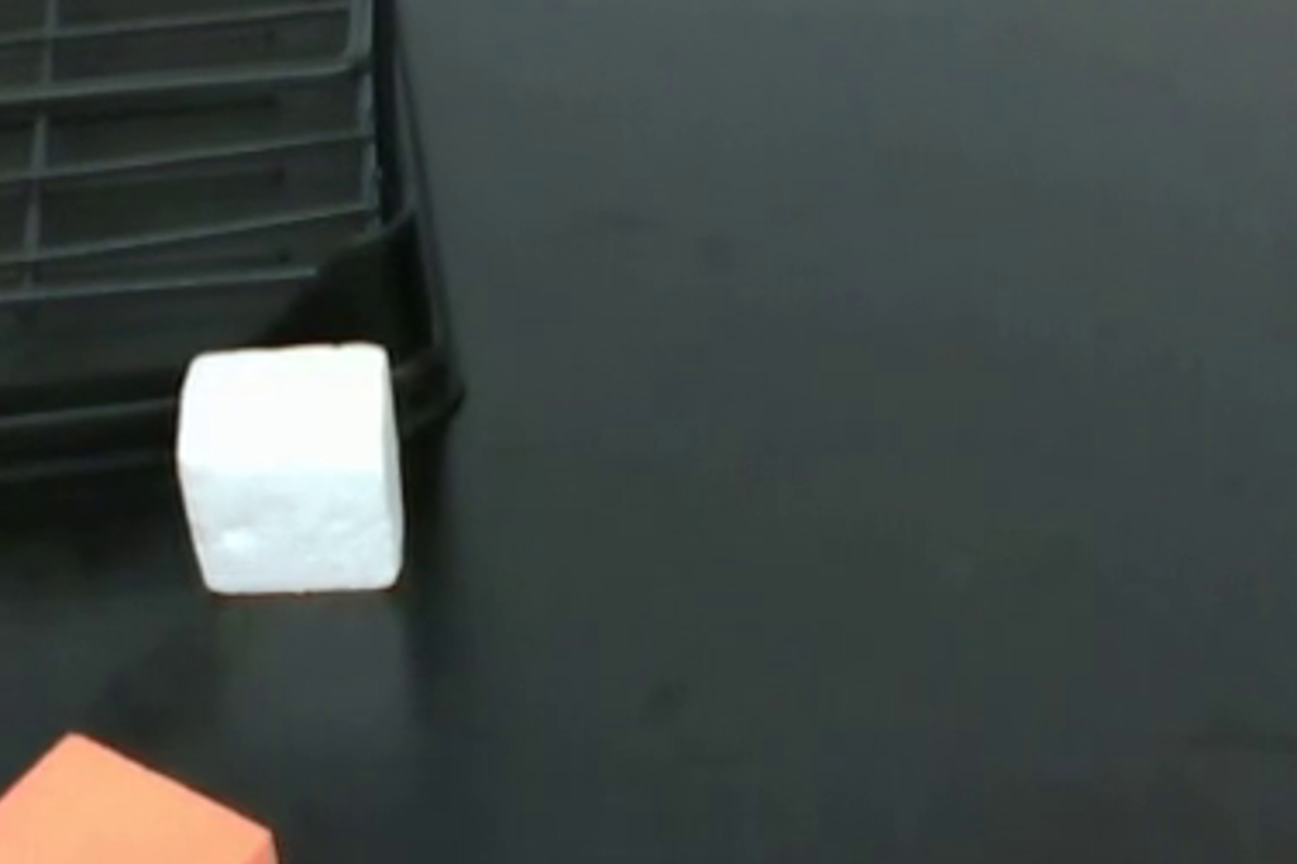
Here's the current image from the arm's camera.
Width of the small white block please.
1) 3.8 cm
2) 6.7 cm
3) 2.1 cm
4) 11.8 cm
1
